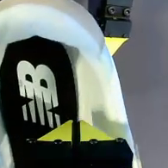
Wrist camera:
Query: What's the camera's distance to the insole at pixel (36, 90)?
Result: Approximately 0.132 m
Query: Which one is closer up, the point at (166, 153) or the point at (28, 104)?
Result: The point at (28, 104)
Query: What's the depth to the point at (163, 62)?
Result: Approximately 0.195 m
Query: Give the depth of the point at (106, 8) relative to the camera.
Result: Approximately 0.114 m
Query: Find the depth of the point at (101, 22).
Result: Approximately 0.121 m
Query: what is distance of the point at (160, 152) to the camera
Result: Approximately 0.209 m
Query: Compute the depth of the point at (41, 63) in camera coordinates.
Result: Approximately 0.129 m
